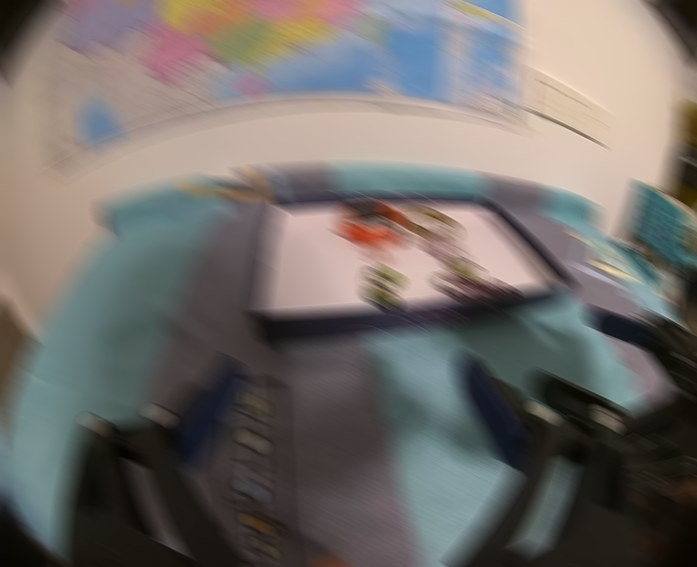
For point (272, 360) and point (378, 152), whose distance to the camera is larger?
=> point (378, 152)
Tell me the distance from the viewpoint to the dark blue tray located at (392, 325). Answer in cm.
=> The depth is 19.1 cm.
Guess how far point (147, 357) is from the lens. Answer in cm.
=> Around 16.4 cm.
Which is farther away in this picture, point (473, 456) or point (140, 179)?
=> The more distant is point (140, 179).
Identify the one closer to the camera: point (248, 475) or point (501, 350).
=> Point (248, 475) is the nearer one.
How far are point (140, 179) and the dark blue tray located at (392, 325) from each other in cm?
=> I'd say 46.4 cm.
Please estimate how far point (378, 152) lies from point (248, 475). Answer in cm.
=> Around 41.0 cm.
